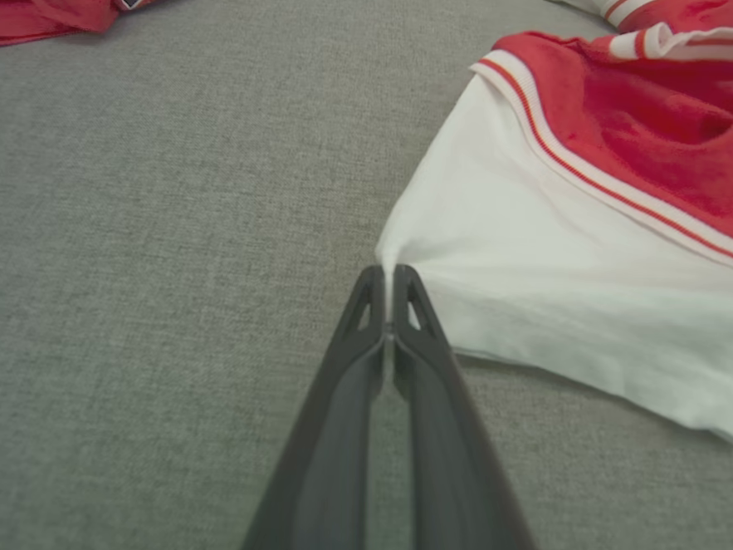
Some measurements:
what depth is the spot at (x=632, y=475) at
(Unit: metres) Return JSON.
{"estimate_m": 0.106}

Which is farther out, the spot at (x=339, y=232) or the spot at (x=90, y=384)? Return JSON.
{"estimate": "spot at (x=339, y=232)"}

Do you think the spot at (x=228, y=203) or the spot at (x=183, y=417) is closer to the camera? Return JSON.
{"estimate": "spot at (x=183, y=417)"}

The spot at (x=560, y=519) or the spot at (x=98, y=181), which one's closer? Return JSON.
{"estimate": "spot at (x=560, y=519)"}

